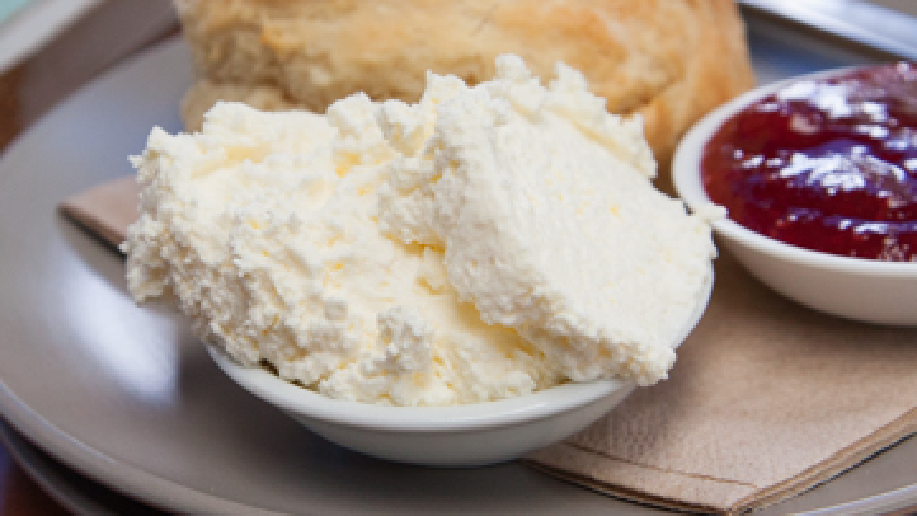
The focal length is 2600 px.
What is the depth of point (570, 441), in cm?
35.8
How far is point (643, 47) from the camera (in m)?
0.407
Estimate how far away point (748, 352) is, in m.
0.378
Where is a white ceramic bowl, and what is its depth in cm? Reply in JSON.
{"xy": [440, 425], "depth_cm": 34.1}
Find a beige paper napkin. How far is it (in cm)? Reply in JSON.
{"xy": [755, 392], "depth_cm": 37.0}
